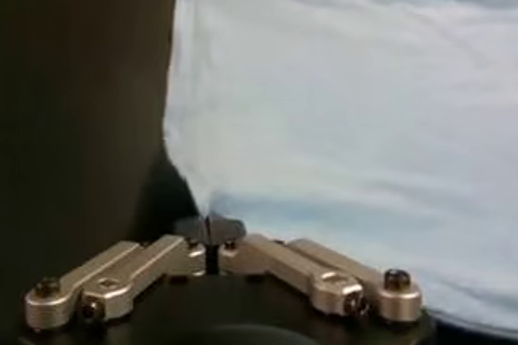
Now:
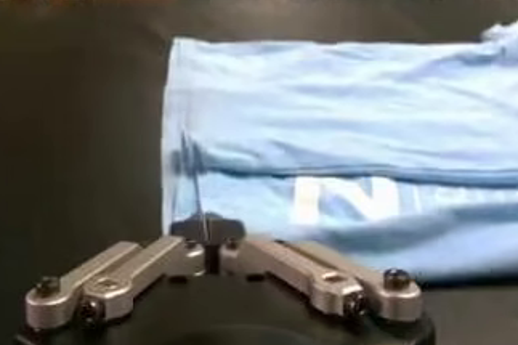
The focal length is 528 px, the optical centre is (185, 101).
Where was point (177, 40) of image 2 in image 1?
out of view
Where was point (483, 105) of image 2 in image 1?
[434, 29]
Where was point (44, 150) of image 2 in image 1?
[82, 17]
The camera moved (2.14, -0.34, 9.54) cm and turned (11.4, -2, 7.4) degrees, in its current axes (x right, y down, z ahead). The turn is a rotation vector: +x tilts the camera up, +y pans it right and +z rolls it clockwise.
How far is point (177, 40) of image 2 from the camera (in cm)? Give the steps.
Match in image 1: out of view, so can't triangulate
Estimated depth ≈ 49.9 cm
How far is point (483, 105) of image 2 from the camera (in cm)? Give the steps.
Match in image 1: (434, 29)
Lens distortion: small
Corrected for the turn = (434, 29) rotated by (-11.4, 2, -7.4) degrees = (449, 101)
Shift in x = 449 − 483 = -34 px
Pixels from centre = 449 − 185 = 264 px
Depth = (focal length × move right − pixels from centre × move ahead) ÷ shift = (528 × 2.14 − 264 × 9.54) ÷ (-34) = (1129.92 − 2518.56) ÷ (-34) = -1388.64 ÷ (-34) = 40.8 cm
